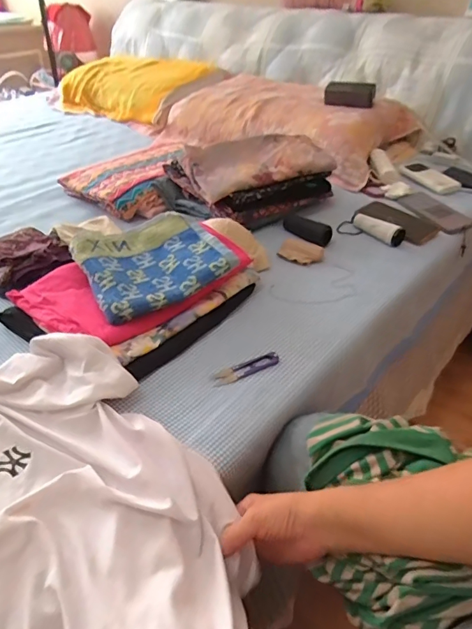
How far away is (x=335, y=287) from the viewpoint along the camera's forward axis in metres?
0.754

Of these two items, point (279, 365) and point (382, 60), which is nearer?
point (279, 365)

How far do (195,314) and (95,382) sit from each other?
18.0 centimetres

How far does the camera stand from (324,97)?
1.210 metres

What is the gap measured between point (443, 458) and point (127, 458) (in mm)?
332

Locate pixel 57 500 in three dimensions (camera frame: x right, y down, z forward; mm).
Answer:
(-177, 183, 433)

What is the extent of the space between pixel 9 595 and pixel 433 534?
364 millimetres

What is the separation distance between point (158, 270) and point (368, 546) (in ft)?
1.504

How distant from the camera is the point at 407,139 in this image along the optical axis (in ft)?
4.074

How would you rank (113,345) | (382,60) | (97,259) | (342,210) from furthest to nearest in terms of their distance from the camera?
(382,60) > (342,210) > (97,259) > (113,345)

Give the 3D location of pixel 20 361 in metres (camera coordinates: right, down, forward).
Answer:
(-0.278, 0.061, 0.568)

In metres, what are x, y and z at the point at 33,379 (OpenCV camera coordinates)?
(-0.254, 0.082, 0.552)

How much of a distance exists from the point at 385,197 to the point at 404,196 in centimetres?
4.1

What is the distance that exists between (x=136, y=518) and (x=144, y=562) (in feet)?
0.137

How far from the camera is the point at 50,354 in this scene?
1.923 feet

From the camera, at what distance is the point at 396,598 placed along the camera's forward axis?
0.384 m

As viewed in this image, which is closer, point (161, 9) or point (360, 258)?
point (360, 258)

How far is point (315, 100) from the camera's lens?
1236 millimetres

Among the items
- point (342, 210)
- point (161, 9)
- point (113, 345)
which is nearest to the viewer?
point (113, 345)

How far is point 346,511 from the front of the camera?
407 millimetres

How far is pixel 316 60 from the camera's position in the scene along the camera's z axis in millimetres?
1419

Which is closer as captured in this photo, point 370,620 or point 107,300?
point 370,620

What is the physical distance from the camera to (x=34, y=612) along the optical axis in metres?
0.370
